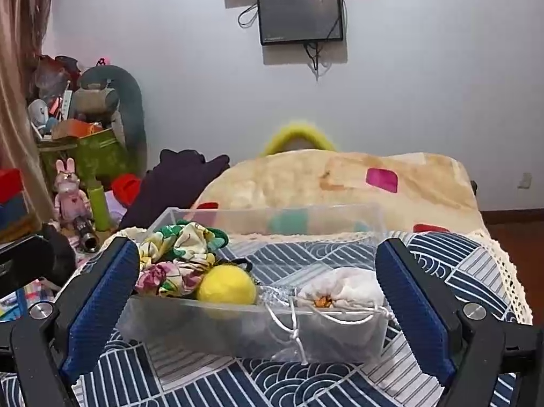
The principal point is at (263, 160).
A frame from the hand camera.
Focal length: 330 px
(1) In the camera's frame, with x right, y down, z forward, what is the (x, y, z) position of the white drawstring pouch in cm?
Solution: (6.0, 9.6, 21.6)
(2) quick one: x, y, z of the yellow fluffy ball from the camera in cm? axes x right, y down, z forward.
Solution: (-2.1, 9.9, 24.5)
